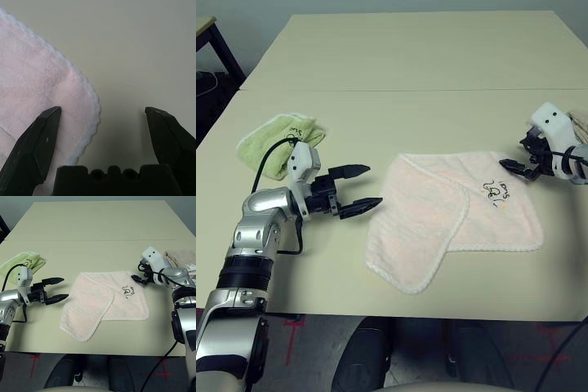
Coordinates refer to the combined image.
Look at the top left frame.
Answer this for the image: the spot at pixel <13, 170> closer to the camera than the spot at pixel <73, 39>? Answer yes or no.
Yes
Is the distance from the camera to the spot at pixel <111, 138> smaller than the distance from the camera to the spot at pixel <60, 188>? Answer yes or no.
No
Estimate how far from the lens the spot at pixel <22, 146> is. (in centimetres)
Roughly 7.5 centimetres.
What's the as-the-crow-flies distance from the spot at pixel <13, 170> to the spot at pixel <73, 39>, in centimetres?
Roughly 10.8 centimetres in a straight line.
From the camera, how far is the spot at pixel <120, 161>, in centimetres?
Around 12.6 centimetres.
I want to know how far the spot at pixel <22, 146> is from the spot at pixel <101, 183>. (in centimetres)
Around 4.2 centimetres.
